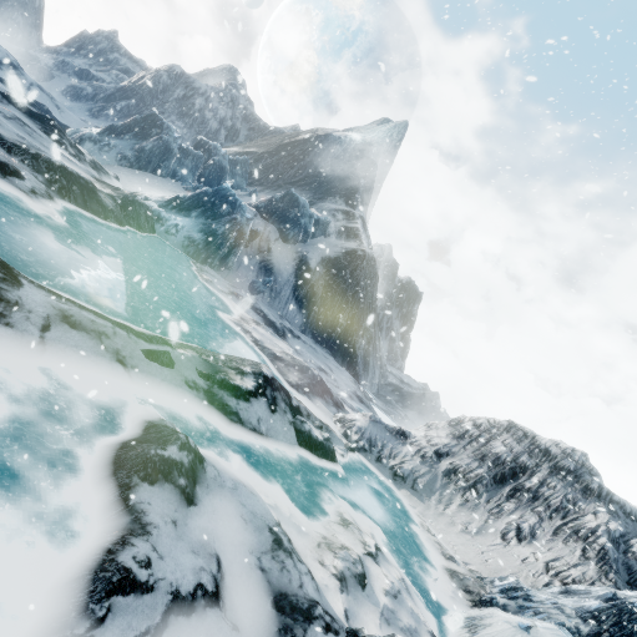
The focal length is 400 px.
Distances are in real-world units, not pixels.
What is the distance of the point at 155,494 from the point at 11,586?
5.44 feet

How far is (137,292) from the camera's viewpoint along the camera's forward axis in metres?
12.6

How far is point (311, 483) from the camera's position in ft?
31.7

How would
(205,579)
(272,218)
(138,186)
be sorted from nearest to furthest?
(205,579) → (138,186) → (272,218)

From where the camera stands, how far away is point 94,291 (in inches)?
393

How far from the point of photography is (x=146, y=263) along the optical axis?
17.3 m

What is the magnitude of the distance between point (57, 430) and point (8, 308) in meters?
2.15

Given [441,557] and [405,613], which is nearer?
[405,613]

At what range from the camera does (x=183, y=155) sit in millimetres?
40393

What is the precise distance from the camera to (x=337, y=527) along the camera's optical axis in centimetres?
802

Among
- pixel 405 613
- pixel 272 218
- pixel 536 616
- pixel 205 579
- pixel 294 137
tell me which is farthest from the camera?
pixel 294 137

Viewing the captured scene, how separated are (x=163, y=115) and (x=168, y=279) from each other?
71.2m

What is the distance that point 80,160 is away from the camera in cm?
2438

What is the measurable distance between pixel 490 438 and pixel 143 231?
65.9 feet

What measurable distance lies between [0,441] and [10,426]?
0.28m

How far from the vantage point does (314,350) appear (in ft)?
97.6

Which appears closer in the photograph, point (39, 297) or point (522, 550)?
point (39, 297)

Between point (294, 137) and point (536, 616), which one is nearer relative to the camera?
point (536, 616)

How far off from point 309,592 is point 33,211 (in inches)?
484

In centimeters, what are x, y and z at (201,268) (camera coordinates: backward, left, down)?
(-2549, 779, -334)

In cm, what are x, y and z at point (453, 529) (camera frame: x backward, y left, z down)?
(-1376, -431, 684)

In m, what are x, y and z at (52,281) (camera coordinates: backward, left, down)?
(-8.57, 6.06, -0.87)

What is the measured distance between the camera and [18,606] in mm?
3156
